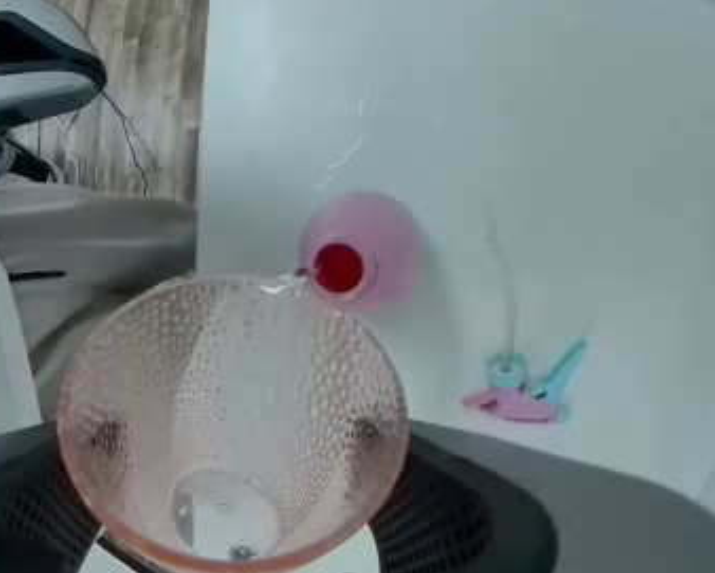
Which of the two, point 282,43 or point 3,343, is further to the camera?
point 282,43

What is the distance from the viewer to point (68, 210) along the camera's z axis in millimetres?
271

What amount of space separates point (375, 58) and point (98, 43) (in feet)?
5.855

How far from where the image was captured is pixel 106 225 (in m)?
0.324

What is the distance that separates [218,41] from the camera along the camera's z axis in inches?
10.56

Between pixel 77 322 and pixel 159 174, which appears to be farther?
pixel 159 174

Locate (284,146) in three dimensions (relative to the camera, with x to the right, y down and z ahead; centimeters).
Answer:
(-6.3, -13.2, 28.4)

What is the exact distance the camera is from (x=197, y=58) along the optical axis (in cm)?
100.9

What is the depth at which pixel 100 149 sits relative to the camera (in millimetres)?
1106

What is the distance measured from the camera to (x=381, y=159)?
28.0 centimetres

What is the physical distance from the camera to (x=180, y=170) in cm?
109.6

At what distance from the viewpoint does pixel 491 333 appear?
293 mm

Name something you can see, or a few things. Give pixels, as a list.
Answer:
- clear pink dimpled cup (227, 381)

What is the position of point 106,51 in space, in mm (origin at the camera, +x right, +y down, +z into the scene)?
(-1129, -1187, 1011)

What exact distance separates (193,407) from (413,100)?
0.950 ft

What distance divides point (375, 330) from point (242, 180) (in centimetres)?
19.2

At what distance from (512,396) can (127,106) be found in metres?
1.642

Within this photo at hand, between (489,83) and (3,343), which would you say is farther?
(489,83)
